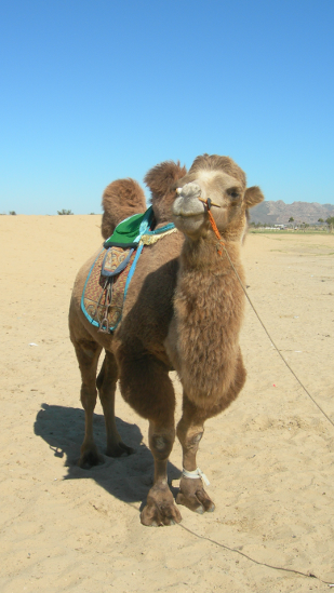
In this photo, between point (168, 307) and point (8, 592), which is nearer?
point (8, 592)

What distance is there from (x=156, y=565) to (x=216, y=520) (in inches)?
28.2

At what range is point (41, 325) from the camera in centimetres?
980

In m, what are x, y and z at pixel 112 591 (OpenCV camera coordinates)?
(-0.29, 1.57, 2.72)

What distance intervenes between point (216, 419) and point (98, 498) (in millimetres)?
1988

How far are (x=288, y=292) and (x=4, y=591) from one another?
1309cm

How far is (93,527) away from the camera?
343cm

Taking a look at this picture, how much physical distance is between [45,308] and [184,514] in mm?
8585

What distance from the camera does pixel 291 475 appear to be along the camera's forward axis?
4.14m

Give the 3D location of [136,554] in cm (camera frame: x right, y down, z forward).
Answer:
(-18, 158, 311)

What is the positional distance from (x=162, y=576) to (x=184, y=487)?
92 centimetres

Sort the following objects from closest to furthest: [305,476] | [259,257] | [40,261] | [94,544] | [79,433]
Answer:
1. [94,544]
2. [305,476]
3. [79,433]
4. [40,261]
5. [259,257]

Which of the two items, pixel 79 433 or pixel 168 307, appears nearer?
pixel 168 307

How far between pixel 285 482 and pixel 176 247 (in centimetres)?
206

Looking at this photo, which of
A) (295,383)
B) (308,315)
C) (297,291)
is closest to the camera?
(295,383)

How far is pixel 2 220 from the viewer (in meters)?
27.3

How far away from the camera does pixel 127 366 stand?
349 centimetres

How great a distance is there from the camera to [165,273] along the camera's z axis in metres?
3.50

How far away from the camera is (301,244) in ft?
133

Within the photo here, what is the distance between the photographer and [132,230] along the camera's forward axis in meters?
4.25

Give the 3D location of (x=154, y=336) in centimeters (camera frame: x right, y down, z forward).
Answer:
(-9, 27, 343)

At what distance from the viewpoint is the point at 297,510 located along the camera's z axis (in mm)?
3630

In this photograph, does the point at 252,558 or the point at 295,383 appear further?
the point at 295,383
